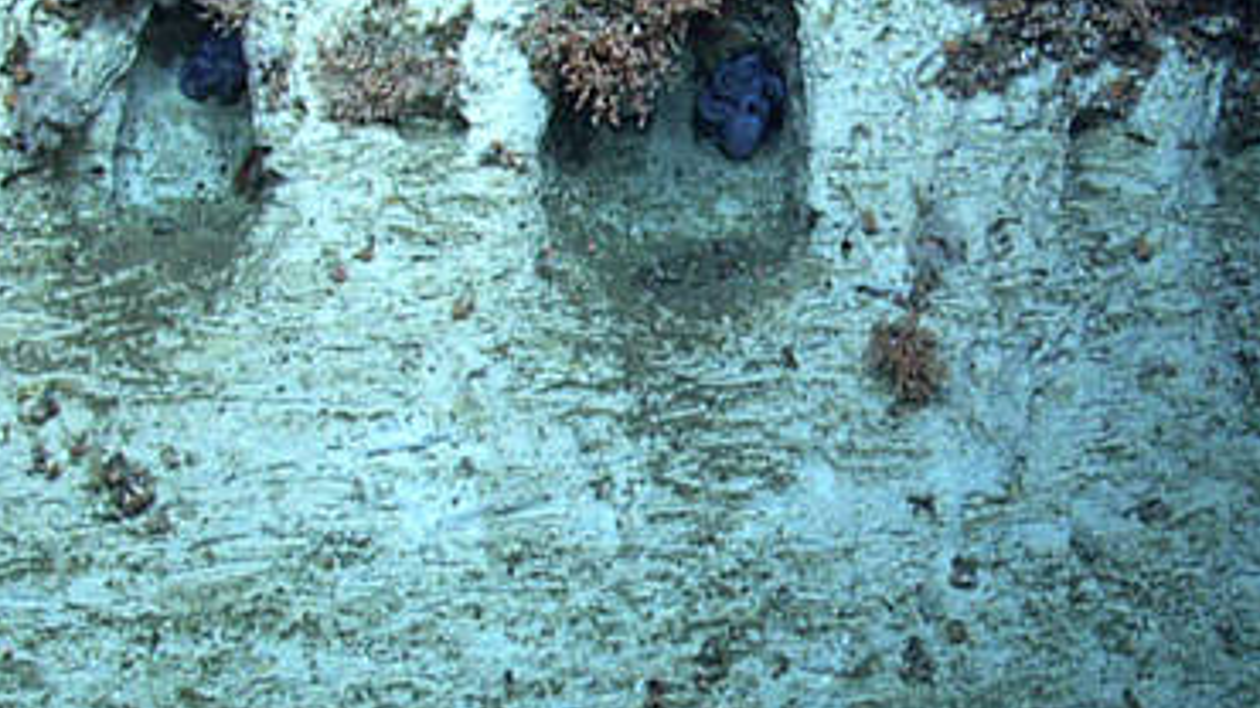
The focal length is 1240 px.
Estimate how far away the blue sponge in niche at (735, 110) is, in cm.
293.8
